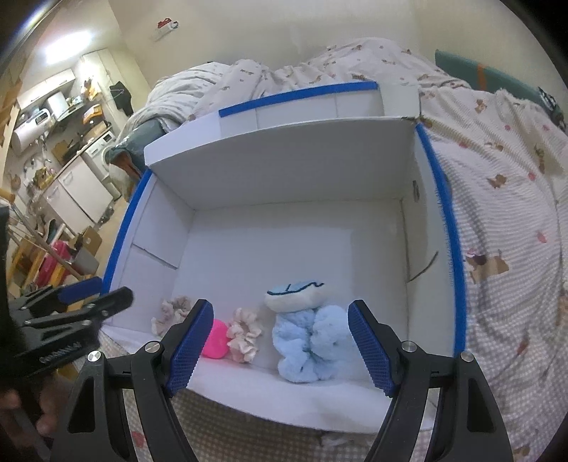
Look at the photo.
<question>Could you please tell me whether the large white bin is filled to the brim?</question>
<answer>No, the large white bin is mostly empty.</answer>
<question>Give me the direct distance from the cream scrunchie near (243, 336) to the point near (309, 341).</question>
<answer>about 3.0 inches</answer>
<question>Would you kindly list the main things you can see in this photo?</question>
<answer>I can see a large white bin with blue edging, some light blue, beige and pink soft-looking items inside it, patterned fabric around it, black gripper fingers, and a cluttered room in the background.</answer>
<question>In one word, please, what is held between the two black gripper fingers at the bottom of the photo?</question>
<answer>Nothing</answer>
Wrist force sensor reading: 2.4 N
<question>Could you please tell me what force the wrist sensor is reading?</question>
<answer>The wrist force sensor is reading 2.4 N.</answer>
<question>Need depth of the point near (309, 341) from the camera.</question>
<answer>about 7.4 inches</answer>
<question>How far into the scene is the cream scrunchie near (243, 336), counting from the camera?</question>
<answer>about 8.7 inches</answer>
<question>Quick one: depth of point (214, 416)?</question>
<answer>about 7.1 inches</answer>
